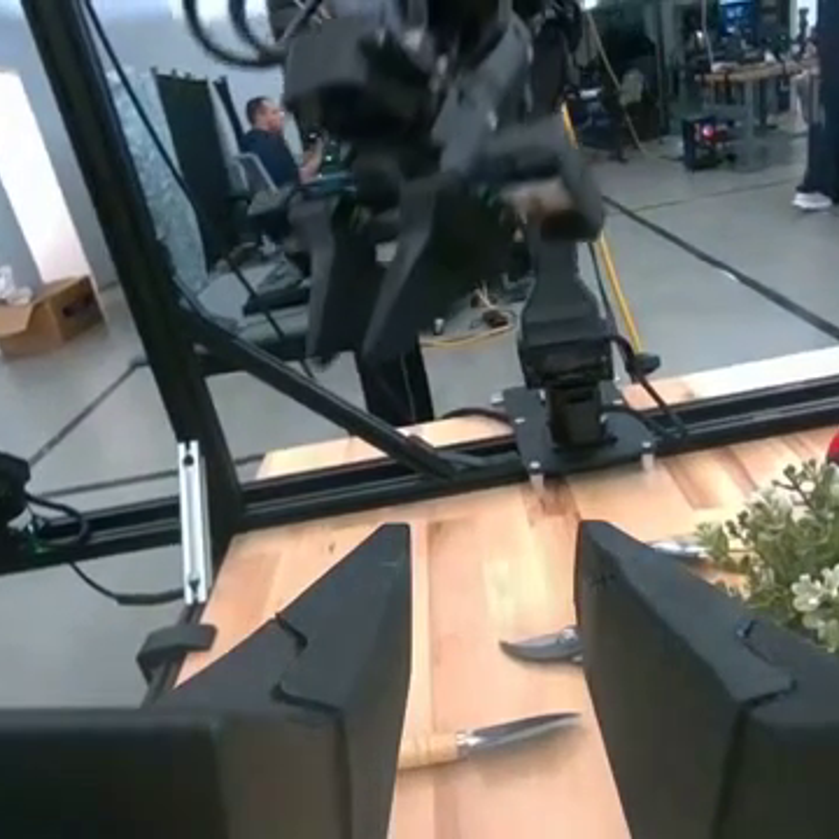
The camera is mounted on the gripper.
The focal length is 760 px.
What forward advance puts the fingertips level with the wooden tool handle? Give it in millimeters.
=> 266 mm
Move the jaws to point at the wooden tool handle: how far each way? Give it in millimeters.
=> Left 9 mm / down 292 mm
